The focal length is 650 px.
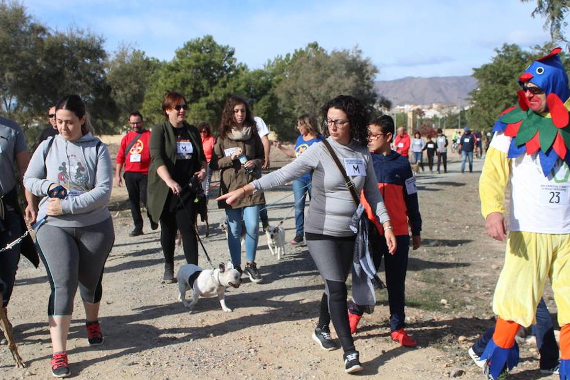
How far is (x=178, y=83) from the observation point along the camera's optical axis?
27475mm

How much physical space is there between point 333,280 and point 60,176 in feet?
6.97

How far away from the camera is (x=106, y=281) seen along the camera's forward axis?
26.2 feet

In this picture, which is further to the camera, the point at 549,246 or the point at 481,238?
the point at 481,238

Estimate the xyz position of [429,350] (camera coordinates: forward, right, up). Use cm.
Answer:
(523, 118, -131)

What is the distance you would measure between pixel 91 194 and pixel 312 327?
2.30 m

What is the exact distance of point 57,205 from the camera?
4591mm

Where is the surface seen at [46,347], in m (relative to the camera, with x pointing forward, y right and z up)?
(5.48, -2.01, -1.33)

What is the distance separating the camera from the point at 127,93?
25.5 m

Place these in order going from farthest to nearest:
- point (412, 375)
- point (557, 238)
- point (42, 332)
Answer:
point (42, 332), point (412, 375), point (557, 238)

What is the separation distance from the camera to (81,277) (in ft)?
16.5

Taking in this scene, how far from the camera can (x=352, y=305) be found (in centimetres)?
594

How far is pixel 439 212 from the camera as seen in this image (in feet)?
50.6

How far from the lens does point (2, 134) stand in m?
5.38

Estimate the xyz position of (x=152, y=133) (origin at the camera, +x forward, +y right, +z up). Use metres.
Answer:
(6.77, -1.36, 0.58)

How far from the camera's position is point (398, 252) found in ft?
17.2

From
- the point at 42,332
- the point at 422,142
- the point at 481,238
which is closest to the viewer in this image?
the point at 42,332

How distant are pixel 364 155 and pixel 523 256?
136cm

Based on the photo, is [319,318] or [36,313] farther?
[36,313]

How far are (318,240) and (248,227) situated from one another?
244 centimetres

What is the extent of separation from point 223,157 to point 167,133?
698 millimetres

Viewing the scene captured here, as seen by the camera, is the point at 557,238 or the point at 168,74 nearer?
the point at 557,238

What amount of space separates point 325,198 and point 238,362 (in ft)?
4.86
